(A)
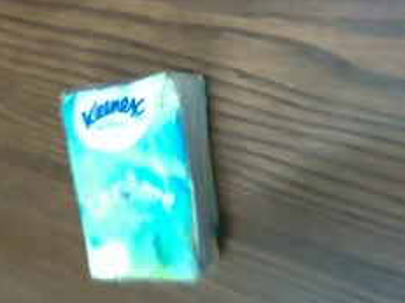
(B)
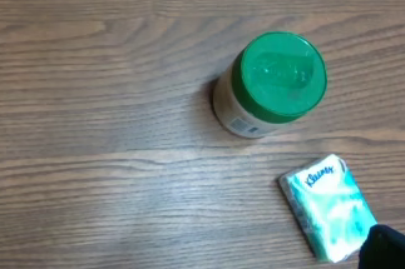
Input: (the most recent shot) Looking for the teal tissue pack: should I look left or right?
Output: right
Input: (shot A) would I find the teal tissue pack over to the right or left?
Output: left
